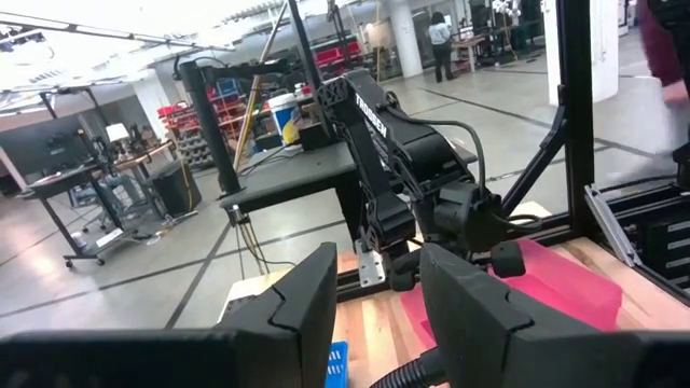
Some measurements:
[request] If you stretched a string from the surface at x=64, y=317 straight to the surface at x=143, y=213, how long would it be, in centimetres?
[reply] 181.4 cm
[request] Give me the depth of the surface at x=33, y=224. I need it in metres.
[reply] 4.386 m
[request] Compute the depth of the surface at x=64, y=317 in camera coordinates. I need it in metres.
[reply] 2.765 m
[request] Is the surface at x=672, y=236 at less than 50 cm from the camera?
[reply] No
